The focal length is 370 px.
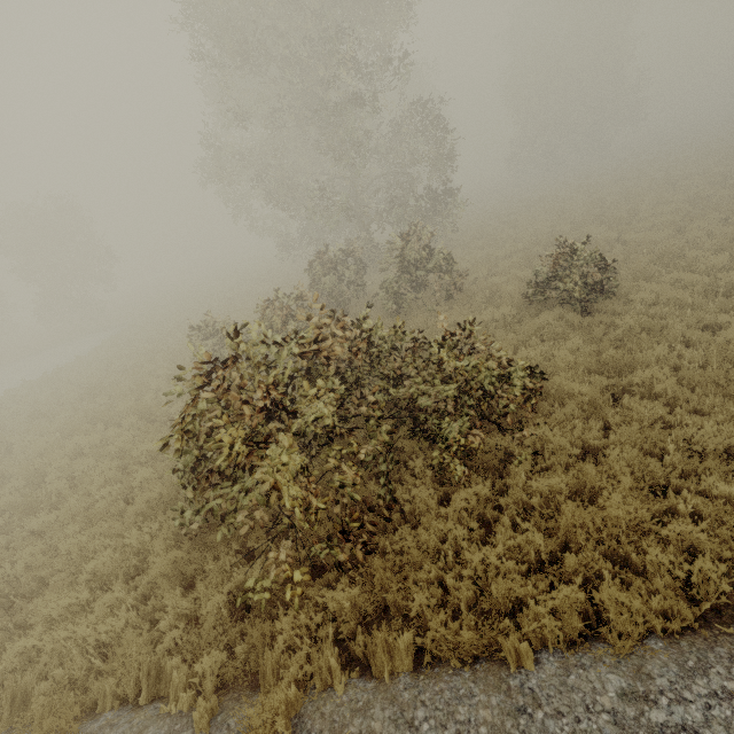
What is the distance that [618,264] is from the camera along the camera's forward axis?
11.5 m

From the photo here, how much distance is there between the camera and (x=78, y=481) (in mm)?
8953

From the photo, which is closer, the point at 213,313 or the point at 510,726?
the point at 510,726

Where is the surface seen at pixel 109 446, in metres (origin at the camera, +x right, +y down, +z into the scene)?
(-7.21, 2.23, 10.28)

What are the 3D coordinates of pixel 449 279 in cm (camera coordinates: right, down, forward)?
(289, -309, 1294)

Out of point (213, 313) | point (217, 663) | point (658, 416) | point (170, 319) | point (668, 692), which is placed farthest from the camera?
point (170, 319)

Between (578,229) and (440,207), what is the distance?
7.05 metres

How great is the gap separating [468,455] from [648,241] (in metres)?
12.9

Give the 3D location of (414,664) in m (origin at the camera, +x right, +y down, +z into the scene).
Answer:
(0.52, 3.27, 4.03)

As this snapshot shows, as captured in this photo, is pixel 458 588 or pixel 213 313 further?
pixel 213 313

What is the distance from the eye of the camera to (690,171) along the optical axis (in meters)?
21.2

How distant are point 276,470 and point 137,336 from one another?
23.6 m

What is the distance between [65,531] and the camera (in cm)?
752

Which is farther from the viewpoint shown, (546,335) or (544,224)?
(544,224)

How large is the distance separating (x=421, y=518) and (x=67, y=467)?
9.77 m

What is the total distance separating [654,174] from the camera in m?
24.4

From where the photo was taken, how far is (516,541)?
15.5 ft

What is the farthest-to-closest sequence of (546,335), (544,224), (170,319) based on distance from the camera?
(170,319) → (544,224) → (546,335)

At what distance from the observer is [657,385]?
638cm

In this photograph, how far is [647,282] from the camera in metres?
10.8

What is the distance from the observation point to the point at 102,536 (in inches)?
273
